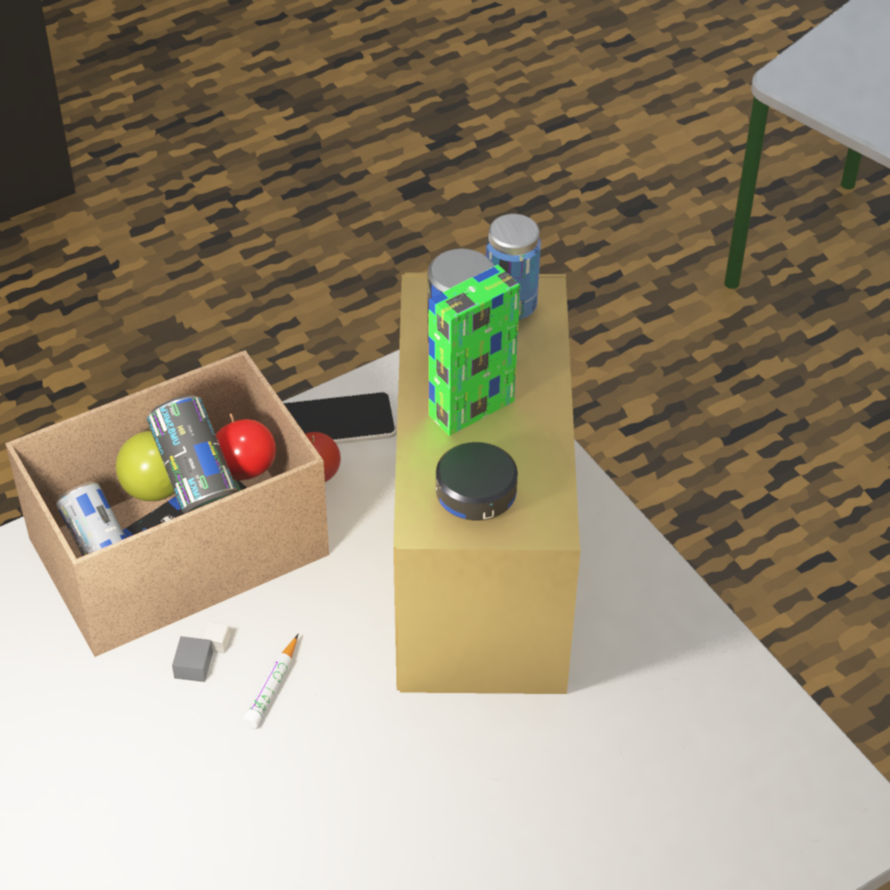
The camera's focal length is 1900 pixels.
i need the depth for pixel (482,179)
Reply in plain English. 3.7m, roughly.
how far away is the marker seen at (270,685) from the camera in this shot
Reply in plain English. Close to 2.1m.
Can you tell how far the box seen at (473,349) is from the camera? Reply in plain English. Around 2.0m.
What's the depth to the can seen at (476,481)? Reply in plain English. Somewhere near 1.9m.
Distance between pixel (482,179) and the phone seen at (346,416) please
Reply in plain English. Straight line: 1.4m.
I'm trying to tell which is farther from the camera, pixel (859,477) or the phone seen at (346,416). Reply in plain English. That's pixel (859,477).
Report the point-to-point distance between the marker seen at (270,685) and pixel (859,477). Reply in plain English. 1.4m or so.
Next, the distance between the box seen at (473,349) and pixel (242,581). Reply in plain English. About 0.4m apart.
